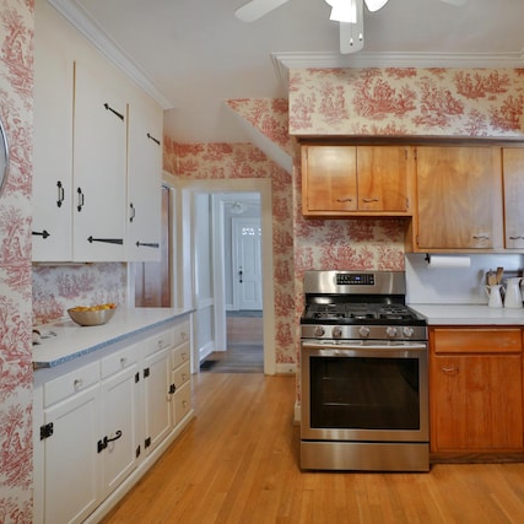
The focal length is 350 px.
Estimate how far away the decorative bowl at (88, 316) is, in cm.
196.2
